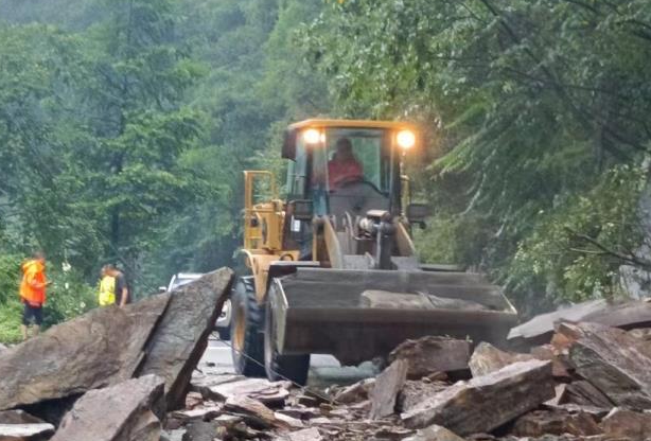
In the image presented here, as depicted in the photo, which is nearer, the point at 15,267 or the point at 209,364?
the point at 209,364

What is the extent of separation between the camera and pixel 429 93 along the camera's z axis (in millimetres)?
24646

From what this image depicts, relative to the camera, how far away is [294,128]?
21.6 metres

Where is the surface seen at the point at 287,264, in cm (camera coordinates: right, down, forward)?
(-46, 54, 1878)

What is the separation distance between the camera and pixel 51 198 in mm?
49598

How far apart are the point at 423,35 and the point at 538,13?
185 cm

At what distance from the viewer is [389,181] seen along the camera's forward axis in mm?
21325

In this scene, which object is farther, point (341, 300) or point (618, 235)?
point (618, 235)

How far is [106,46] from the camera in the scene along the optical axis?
64.2 meters

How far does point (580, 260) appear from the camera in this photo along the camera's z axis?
20838 mm

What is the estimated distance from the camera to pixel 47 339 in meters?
12.5

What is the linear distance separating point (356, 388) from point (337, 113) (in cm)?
2743

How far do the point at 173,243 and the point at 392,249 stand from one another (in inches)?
2329

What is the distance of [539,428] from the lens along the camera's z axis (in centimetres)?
1161

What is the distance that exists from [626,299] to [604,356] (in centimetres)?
530

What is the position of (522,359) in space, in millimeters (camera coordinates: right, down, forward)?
(1717, 1218, 13338)

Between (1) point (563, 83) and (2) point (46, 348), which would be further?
(1) point (563, 83)

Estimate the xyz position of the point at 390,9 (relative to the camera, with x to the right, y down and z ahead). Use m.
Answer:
(0.94, -3.07, 22.45)

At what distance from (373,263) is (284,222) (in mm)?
3785

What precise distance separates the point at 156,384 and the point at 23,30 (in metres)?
43.9

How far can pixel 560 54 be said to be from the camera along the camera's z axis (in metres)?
23.1

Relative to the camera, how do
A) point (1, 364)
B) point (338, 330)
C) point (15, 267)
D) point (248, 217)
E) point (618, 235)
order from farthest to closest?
1. point (15, 267)
2. point (248, 217)
3. point (618, 235)
4. point (338, 330)
5. point (1, 364)

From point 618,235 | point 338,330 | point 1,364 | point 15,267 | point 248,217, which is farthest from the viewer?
point 15,267
